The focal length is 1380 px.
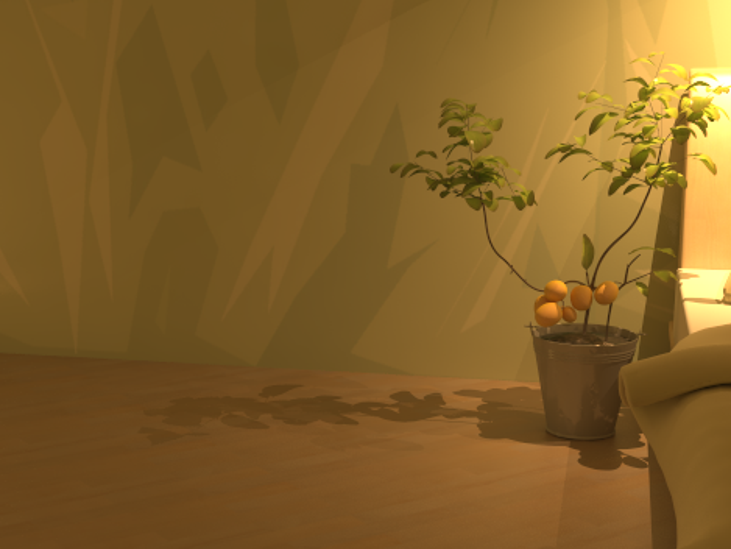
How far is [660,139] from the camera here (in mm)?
3432

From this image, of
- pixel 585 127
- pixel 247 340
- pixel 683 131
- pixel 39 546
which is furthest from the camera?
pixel 247 340

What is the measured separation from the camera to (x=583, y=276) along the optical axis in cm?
398

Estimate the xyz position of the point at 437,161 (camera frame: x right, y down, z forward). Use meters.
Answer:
(0.20, -0.32, 4.00)

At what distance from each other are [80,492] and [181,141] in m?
1.39

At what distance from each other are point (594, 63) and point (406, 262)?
0.76 m

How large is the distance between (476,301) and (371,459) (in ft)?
2.84

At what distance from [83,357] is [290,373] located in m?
0.69

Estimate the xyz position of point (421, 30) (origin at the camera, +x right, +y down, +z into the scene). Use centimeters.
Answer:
(15, -68, 394)

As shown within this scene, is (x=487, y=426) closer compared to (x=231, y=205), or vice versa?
(x=487, y=426)

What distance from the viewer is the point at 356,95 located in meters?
4.01

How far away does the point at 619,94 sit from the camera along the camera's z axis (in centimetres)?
388

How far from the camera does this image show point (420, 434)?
3533 mm

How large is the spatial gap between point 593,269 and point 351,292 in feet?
2.29

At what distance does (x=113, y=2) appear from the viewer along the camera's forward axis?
408 cm

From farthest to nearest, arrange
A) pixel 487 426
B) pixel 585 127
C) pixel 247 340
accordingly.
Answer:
pixel 247 340, pixel 585 127, pixel 487 426

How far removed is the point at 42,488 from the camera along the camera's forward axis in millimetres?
3068

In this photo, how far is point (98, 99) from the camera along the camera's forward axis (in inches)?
163

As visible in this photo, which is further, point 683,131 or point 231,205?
point 231,205

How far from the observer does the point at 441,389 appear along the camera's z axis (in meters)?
3.97

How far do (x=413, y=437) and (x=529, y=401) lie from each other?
0.48 metres

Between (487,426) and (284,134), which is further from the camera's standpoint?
(284,134)

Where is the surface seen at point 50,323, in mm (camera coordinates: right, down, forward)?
(-995, 154, 4302)
